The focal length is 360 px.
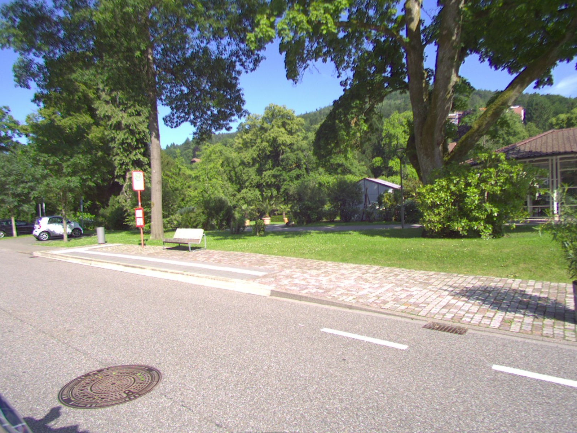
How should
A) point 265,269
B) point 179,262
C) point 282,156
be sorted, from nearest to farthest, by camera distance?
point 265,269 → point 179,262 → point 282,156

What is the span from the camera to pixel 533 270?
761 centimetres

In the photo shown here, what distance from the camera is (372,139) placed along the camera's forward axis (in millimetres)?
17409

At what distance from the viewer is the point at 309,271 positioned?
8.42 m

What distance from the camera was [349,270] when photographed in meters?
8.38

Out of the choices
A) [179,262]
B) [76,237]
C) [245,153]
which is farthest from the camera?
[245,153]

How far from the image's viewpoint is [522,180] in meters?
10.4

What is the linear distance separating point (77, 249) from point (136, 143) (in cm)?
2694

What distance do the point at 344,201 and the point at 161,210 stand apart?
1479 cm

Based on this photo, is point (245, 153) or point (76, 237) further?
point (245, 153)

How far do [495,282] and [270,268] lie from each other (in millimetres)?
4800

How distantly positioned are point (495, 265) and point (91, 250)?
14.6 m

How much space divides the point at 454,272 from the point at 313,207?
21171 millimetres

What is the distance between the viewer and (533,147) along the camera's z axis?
66.6 feet

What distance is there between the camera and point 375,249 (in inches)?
408

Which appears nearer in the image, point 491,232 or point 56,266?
point 491,232

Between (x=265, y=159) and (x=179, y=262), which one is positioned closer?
(x=179, y=262)

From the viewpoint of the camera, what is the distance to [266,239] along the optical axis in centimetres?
1550

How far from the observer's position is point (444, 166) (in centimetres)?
1212

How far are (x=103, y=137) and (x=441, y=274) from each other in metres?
44.6

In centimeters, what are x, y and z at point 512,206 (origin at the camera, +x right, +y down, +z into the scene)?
(648, -29, 1067)

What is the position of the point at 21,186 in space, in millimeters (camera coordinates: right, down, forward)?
(-20536, -2251, 26822)

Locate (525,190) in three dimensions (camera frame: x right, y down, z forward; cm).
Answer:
(664, -71, 1037)
